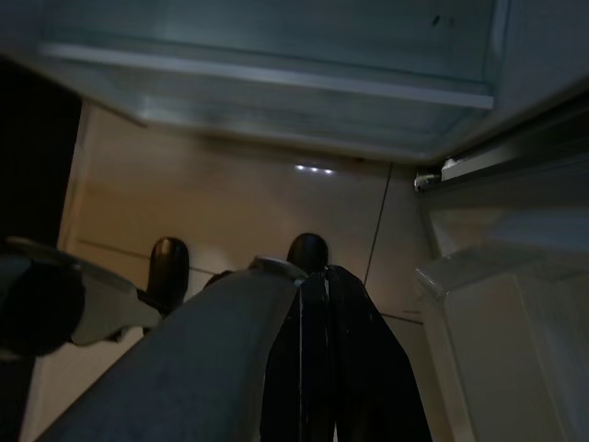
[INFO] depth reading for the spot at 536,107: 287 millimetres
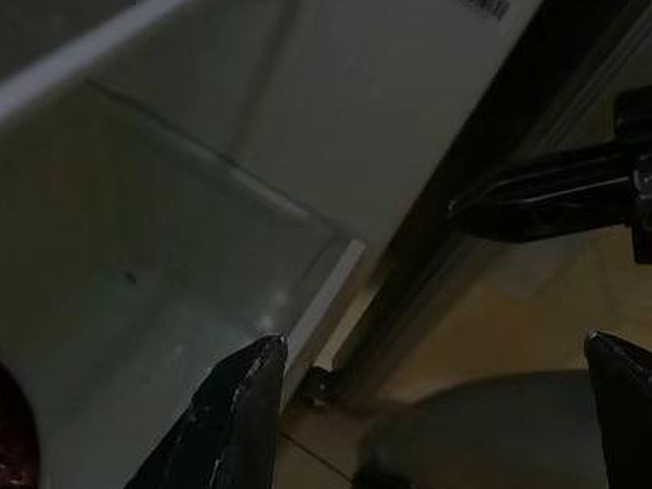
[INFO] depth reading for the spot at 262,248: 549 millimetres
